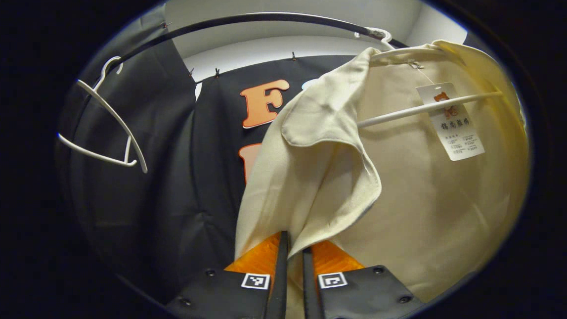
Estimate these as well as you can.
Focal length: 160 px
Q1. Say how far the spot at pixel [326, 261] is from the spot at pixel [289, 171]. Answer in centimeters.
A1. roughly 7.4 cm

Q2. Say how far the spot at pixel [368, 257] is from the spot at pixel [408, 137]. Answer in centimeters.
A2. roughly 14.3 cm

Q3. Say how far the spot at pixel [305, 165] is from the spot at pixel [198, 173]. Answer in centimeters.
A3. roughly 74.0 cm

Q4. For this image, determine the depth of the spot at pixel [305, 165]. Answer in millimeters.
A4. roughly 113 mm

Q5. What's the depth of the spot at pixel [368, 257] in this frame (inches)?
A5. roughly 4.3 in

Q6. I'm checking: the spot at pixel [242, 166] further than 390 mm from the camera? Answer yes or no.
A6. yes

